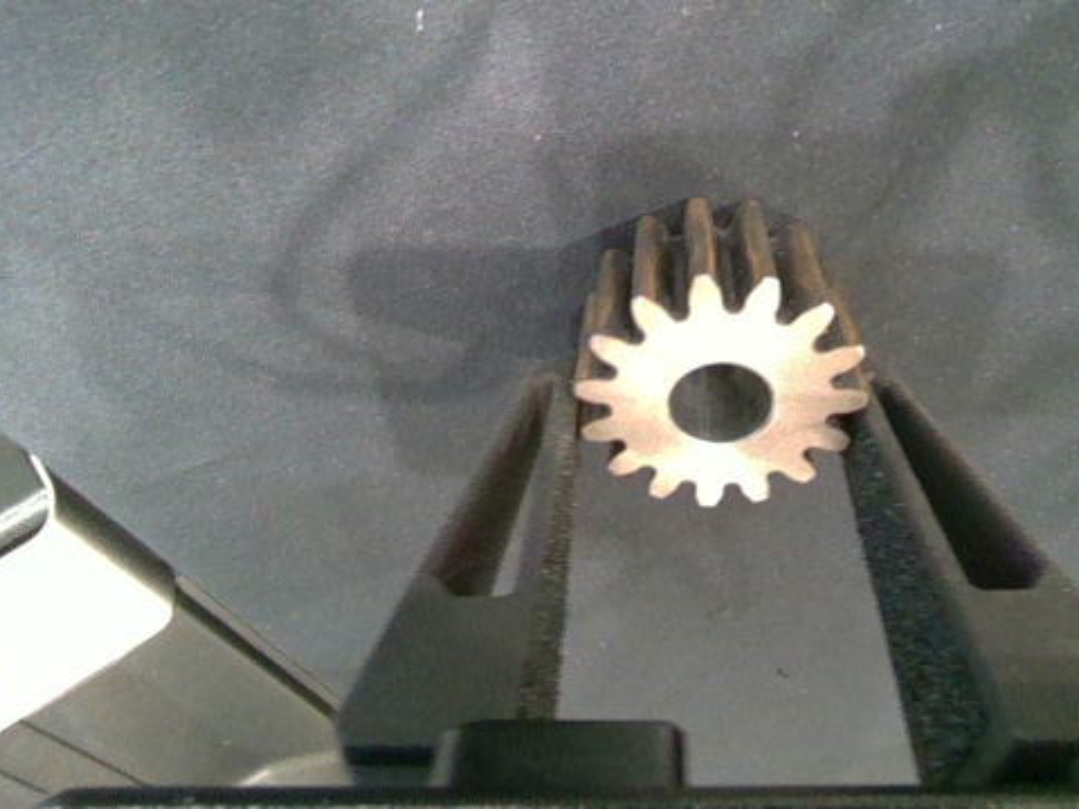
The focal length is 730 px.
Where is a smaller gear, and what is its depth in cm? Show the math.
Position in the image: (713, 394)
Opposite edges: (704, 200), (731, 484)
Apparent span = √((731 - 704)² + (484 - 200)²) = 285 px
Actual span ≈ 4.4 cm
Distance = focal length · actual span / apparent span = 730 · 4.4 / 285 = 11.3 cm
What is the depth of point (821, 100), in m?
0.103
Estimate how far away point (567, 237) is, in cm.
11.7
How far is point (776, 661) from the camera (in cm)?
19.3
